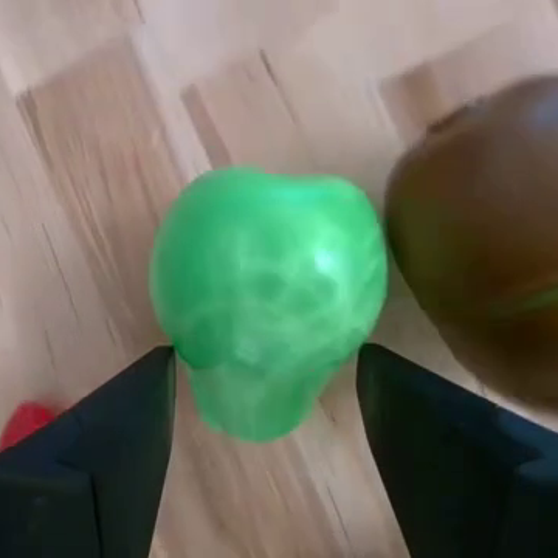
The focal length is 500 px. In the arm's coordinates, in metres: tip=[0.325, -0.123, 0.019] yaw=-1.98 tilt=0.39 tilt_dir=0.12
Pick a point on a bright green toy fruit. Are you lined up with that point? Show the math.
Bright green toy fruit: pixel (270, 295)
Going straight down, the gripper lands at: (272, 366)
Offset right in the picture: about 0.001 m
Offset up in the picture: about 0.016 m
Picture right, in the arm's axes = (cos(yaw), sin(yaw)) = (cos(-1.98), sin(-1.98)) = (-0.398, -0.917)
Picture up, in the arm's axes = (-sin(yaw), cos(yaw)) = (0.917, -0.398)
Move = offset right * picture right + offset up * picture up = 0.001 * (-0.398, -0.917) + 0.016 * (0.917, -0.398) = (0.014, -0.007) m
Goal = tip + move = (0.325, -0.123) + (0.014, -0.007) = (0.339, -0.130) m
Length of the move = sqrt(0.014^2 + (-0.007)^2) = 0.016 m
Lined up (within 0.02 m)? 0.016 < 0.02, so yes
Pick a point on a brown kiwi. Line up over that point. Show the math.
Brown kiwi: pixel (549, 239)
Going straight down, the gripper lands at: (272, 366)
Offset right in the picture: about 0.048 m
Offset up in the picture: about 0.026 m
Picture right, in the arm's axes = (cos(yaw), sin(yaw)) = (cos(-1.98), sin(-1.98)) = (-0.398, -0.917)
Picture up, in the arm's axes = (-sin(yaw), cos(yaw)) = (0.917, -0.398)
Move = offset right * picture right + offset up * picture up = 0.048 * (-0.398, -0.917) + 0.026 * (0.917, -0.398) = (0.005, -0.054) m
Goal = tip + move = (0.325, -0.123) + (0.005, -0.054) = (0.330, -0.177) m
Length of the move = sqrt(0.005^2 + (-0.054)^2) = 0.054 m
Already lined up (within 0.02 m)? 0.054 >= 0.02, so no
